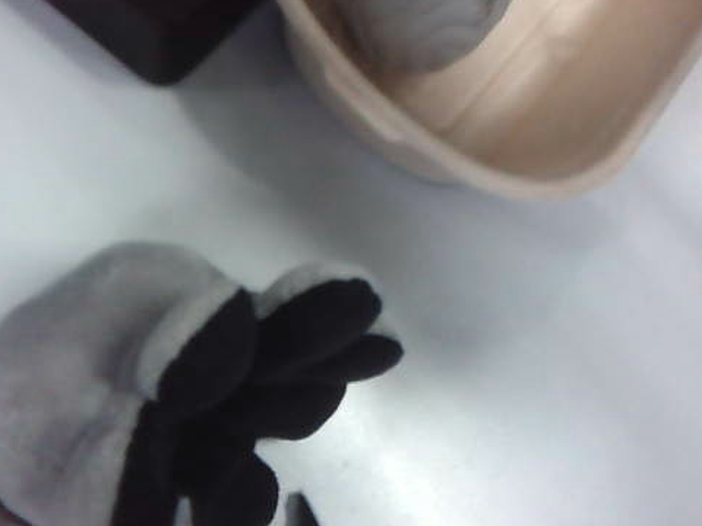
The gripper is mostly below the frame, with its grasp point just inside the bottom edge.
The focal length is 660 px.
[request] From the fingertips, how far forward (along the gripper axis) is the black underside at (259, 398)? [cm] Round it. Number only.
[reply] 4
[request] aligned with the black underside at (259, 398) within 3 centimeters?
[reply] Yes.
